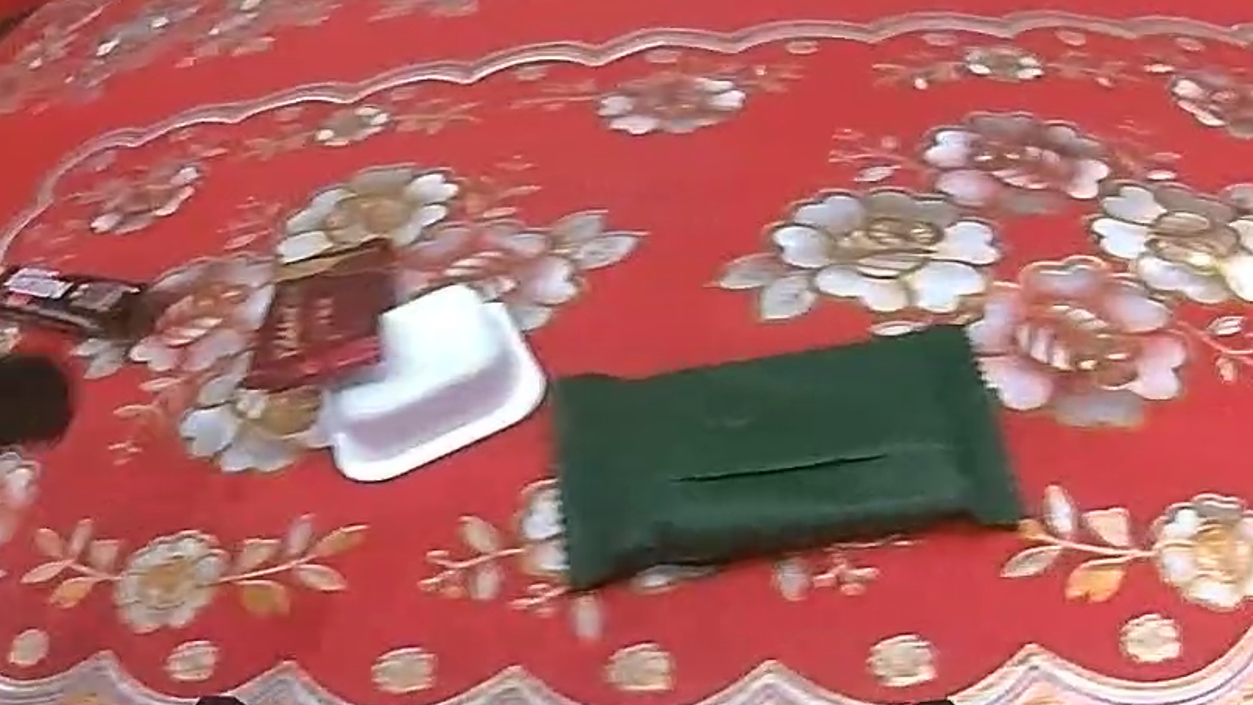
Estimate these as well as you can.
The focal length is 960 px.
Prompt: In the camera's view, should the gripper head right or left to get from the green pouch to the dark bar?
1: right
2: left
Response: 2

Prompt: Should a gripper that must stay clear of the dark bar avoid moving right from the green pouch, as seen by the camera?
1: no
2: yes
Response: 1

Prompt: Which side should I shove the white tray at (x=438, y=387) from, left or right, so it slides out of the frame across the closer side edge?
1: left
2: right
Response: 2

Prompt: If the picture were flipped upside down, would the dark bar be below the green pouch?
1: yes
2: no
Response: 1

